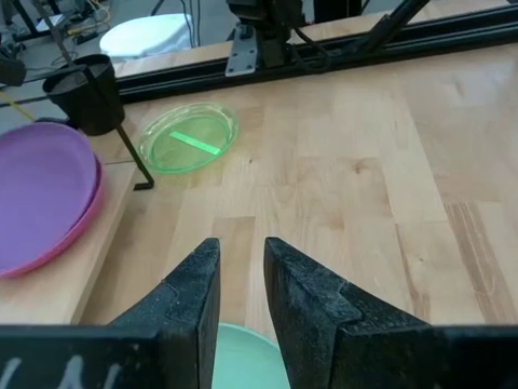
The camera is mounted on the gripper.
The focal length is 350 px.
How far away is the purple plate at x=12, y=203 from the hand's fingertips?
39.5 centimeters
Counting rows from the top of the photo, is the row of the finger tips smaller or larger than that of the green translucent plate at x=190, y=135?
larger
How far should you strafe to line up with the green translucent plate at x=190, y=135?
left by 4.3 centimeters
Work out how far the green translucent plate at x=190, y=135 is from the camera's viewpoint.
52.8 centimeters
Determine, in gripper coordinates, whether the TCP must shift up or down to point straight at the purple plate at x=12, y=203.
down
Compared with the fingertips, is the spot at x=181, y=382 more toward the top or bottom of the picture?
bottom
